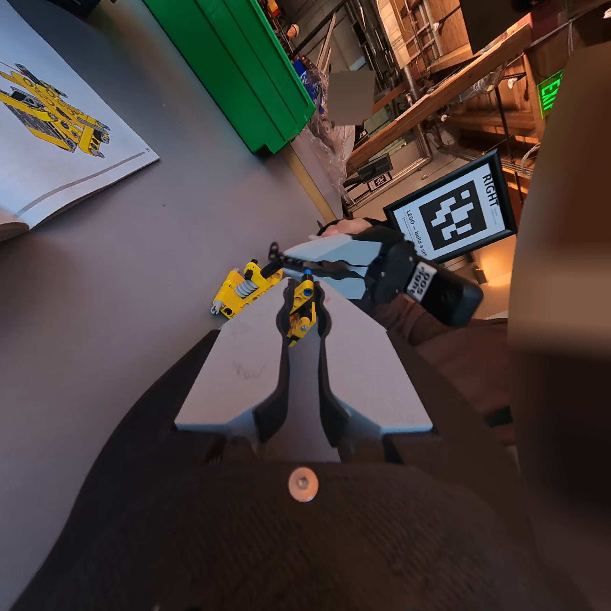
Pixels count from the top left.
Estimate the distance between the camera and point (442, 226).
Answer: 78.1 centimeters.
Could you tell me how far apart point (141, 34) and point (176, 147) really are?
Answer: 15.2 centimeters.
Point (141, 34) is how far from the camera?
Answer: 25.5 centimeters.
